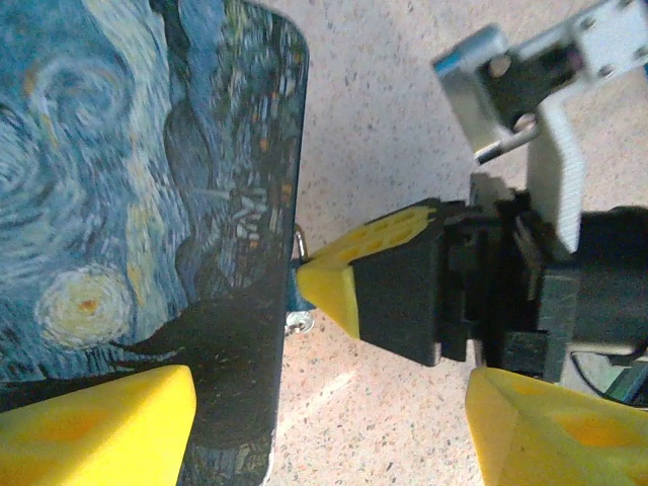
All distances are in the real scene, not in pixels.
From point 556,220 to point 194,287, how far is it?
0.12m

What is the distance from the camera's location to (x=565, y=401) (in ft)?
0.23

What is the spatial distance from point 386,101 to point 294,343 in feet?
0.54

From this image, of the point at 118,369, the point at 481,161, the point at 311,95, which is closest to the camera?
the point at 118,369

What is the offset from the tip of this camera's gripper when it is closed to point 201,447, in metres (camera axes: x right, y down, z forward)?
(-0.039, 0.029, 0.027)

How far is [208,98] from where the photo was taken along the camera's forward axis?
0.13 metres

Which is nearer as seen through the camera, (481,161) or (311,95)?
(481,161)

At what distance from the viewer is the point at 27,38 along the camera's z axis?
0.11 metres

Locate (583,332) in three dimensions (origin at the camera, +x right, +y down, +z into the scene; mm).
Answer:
(92, 32, 139)

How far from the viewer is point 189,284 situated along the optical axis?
0.403 feet

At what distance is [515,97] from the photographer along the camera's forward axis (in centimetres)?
12.0

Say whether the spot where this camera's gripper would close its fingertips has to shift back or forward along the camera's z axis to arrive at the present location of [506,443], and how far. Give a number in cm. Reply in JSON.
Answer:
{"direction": "back", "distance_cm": 1.9}

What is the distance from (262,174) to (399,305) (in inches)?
2.84

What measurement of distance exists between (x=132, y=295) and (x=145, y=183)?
0.03 meters

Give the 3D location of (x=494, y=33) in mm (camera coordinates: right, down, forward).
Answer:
(51, -62, 116)

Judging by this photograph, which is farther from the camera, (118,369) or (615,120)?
(615,120)

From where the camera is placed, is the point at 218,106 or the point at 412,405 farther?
the point at 412,405

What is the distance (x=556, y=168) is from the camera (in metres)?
0.13

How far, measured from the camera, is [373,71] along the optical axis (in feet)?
0.85

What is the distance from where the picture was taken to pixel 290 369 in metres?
0.21

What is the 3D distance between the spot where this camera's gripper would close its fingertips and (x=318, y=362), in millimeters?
133

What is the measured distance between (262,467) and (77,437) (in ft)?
0.25

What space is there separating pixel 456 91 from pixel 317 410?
17.6 cm

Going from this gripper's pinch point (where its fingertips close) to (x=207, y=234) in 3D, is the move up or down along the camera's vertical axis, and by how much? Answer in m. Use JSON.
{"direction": "up", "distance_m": 0.037}

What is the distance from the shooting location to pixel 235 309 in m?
0.13

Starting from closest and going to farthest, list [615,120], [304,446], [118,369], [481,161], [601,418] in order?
[601,418], [118,369], [481,161], [304,446], [615,120]

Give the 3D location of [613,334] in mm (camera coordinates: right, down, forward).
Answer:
(101, 32, 136)
